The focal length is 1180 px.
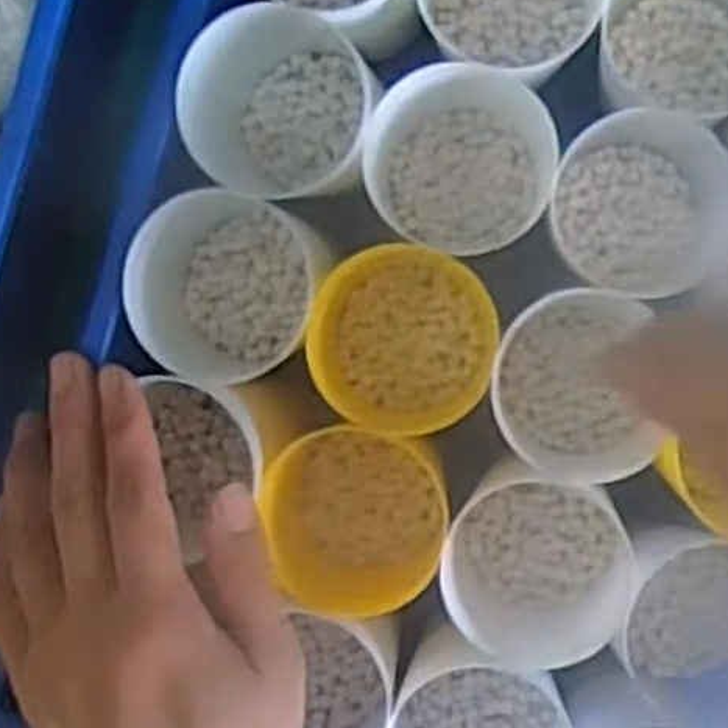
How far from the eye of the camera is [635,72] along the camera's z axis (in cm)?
43.0

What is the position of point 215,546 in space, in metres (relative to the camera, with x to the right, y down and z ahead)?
(-0.046, 0.057, 0.374)

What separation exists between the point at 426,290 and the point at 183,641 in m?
0.160

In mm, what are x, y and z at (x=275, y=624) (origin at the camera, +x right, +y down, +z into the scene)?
(-28, 82, 375)

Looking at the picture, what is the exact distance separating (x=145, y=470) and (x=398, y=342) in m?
0.119

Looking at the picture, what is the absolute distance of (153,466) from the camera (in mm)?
370

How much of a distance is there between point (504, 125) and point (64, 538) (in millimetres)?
216

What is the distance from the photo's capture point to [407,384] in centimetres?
44.2

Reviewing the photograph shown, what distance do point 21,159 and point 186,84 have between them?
6.3 centimetres

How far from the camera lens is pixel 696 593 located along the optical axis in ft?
1.432

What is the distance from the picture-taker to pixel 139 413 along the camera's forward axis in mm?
377

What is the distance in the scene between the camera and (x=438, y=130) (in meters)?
0.445

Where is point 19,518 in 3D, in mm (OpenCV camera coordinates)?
(-110, 49, 383)

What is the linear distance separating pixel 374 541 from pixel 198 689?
11.0 cm

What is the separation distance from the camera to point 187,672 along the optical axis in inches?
13.95

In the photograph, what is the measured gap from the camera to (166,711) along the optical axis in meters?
0.356

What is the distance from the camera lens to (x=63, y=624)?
0.371m
